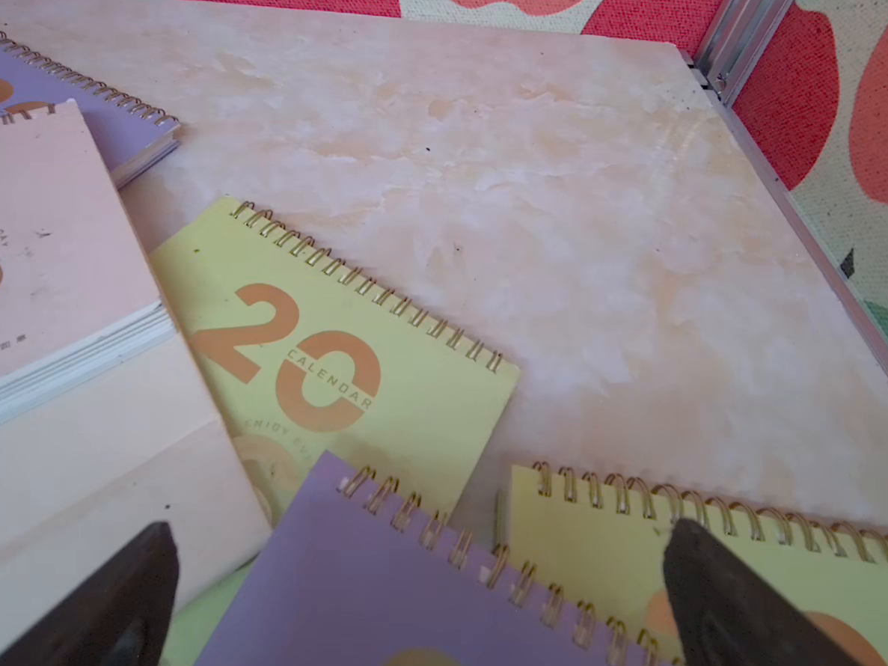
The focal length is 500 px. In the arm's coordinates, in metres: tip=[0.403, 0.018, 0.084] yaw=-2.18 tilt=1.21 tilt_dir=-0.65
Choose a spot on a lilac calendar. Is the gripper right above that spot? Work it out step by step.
Lilac calendar: pixel (380, 625)
Going straight down, the gripper lands at: (400, 610)
Offset right in the picture ≈ -0.005 m
Offset up in the picture ≈ -0.003 m
Picture right, in the arm's axes = (cos(yaw), sin(yaw)) = (cos(-2.18), sin(-2.18)) = (-0.572, -0.820)
Picture up, in the arm's axes = (-sin(yaw), cos(yaw)) = (0.820, -0.572)
Move = offset right * picture right + offset up * picture up = -0.005 * (-0.572, -0.820) + (-0.003) * (0.820, -0.572) = (0.000, 0.006) m
Goal = tip + move = (0.403, 0.018) + (0.000, 0.006) = (0.403, 0.024) m
Distance to move = sqrt(0.000^2 + 0.006^2) = 0.006 m
Lined up (within 0.02 m)? 0.006 < 0.02, so yes
